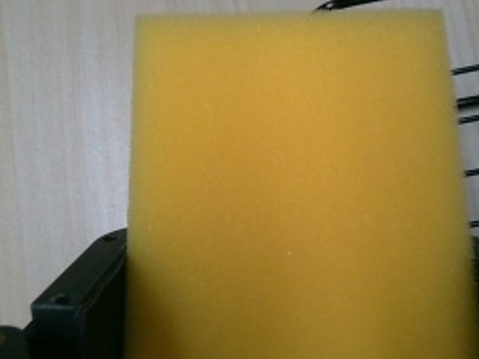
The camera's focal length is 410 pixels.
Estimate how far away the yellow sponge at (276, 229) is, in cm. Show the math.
Real span ~ 6.4 cm
Edges: (129, 229), (466, 229)
Span in pixels = 466 - 129 = 337 px
Distance = focal length * real span / span in pixels = 410 * 6.4 / 337 = 7.8 cm
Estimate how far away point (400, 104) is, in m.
0.08
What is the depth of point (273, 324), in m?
0.07
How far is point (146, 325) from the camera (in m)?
0.08
